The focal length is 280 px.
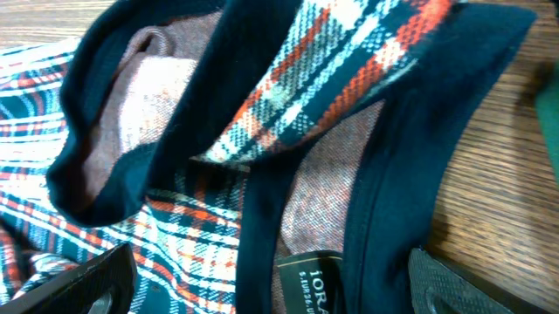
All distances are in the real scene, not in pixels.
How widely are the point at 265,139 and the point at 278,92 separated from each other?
0.051ft

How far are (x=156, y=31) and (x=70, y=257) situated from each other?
6.14 inches

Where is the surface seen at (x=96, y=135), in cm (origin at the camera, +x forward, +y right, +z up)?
(15.9, -10.2, 1.2)

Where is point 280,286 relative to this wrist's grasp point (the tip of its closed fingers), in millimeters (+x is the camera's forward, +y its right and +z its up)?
(16, 2, -16)

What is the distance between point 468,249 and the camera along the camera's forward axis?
9.2 cm

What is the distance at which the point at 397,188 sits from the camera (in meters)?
0.101

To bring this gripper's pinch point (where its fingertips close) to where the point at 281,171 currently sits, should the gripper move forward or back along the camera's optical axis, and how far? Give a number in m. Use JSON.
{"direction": "forward", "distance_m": 0.025}

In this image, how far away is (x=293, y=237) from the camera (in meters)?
0.120

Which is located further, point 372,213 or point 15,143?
point 15,143

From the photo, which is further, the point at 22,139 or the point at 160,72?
the point at 22,139

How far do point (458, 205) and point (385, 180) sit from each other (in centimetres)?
2.4

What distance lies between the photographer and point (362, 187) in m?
0.107

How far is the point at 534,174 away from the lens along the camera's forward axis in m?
0.086

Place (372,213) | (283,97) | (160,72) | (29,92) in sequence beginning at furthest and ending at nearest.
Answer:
(29,92) > (160,72) > (372,213) > (283,97)

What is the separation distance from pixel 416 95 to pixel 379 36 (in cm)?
4.0

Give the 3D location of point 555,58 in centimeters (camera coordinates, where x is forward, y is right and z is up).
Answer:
(8.6, 8.5, 3.0)

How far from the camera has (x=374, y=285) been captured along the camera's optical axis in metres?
0.101

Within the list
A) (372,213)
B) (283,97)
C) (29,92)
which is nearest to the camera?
(283,97)

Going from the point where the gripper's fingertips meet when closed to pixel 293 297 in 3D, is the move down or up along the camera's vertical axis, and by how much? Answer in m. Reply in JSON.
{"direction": "down", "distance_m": 0.018}

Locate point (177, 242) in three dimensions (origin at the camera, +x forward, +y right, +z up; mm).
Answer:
(129, -45, -40)

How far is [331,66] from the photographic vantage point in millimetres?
75

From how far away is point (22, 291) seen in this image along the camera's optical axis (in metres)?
0.155

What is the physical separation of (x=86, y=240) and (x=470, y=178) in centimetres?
20.8

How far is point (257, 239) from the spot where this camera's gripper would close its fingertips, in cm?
2.3

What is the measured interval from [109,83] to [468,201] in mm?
171

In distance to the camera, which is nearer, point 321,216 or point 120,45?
point 321,216

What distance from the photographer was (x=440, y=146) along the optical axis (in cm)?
9.6
